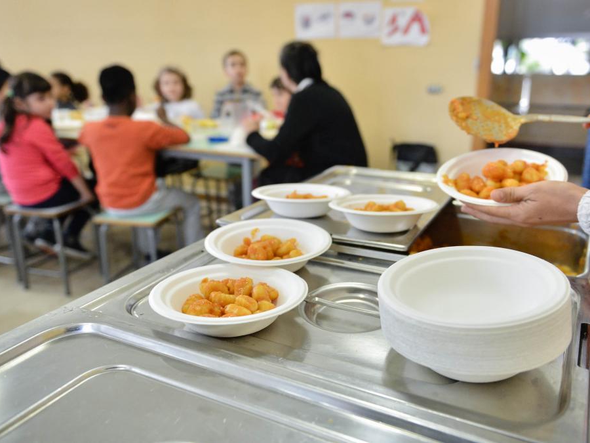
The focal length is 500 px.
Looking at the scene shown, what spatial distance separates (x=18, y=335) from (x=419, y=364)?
68 cm

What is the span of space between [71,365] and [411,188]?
4.02 ft

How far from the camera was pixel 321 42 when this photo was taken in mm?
4466

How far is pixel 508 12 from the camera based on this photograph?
5195 mm

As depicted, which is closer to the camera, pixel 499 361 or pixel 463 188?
pixel 499 361

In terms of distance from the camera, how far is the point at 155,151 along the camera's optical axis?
10.0ft

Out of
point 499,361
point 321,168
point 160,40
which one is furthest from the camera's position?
point 160,40

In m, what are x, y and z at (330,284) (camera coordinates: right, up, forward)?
(0.08, -0.14, 1.08)

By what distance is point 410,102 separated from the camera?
4.24m

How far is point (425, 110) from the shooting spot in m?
4.20

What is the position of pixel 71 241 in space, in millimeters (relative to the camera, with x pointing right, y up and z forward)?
(-1568, -138, 3616)

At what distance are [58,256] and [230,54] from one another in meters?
2.16

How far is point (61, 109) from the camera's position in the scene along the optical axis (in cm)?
453

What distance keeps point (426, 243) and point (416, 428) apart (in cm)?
80

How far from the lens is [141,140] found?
9.44 ft

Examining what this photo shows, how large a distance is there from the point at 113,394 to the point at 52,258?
325 cm

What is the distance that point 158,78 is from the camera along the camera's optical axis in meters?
4.36

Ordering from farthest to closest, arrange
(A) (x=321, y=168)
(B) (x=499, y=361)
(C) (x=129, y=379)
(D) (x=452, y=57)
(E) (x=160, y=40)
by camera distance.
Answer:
(E) (x=160, y=40) > (D) (x=452, y=57) > (A) (x=321, y=168) > (C) (x=129, y=379) > (B) (x=499, y=361)

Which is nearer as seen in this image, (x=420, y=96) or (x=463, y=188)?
(x=463, y=188)

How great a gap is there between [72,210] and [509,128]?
258 cm

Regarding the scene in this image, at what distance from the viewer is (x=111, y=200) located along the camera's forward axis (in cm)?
291

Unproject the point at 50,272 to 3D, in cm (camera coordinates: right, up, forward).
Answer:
(-149, -31, 315)

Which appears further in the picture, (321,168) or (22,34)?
(22,34)
